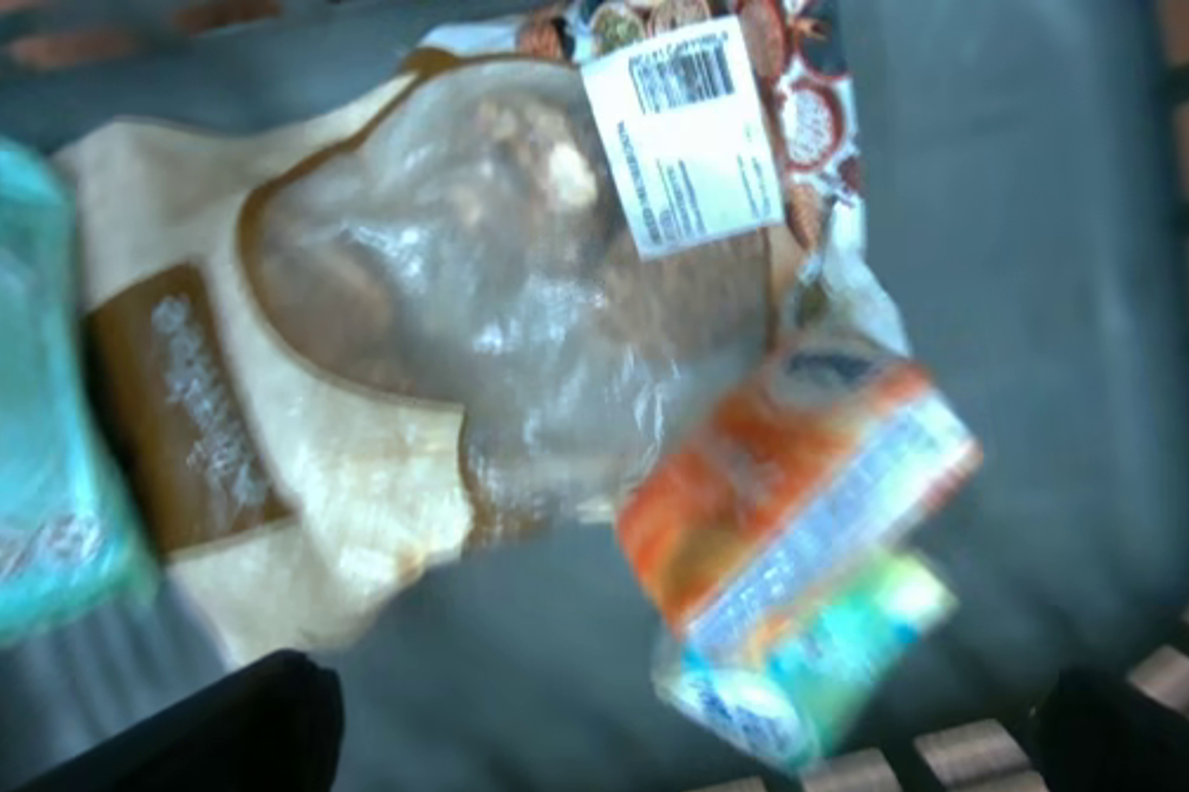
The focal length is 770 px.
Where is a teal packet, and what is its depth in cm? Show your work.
Pixel: (36, 552)
Edge pixels: (40, 159), (40, 627)
Size in the image = 627 - 159 = 468 px
True size ≈ 11.6 cm
Distance = focal length · true size / size in the image = 770 · 11.6 / 468 = 19.1 cm
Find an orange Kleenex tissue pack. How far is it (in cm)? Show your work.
Pixel: (830, 452)
Edge pixels: (655, 599), (925, 372)
Size in the image = √((925 - 655)² + (599 - 372)²) = 353 px
True size ≈ 7.1 cm
Distance = focal length · true size / size in the image = 770 · 7.1 / 353 = 15.5 cm
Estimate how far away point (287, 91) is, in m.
0.199
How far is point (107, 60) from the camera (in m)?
0.184
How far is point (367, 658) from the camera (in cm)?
22.8
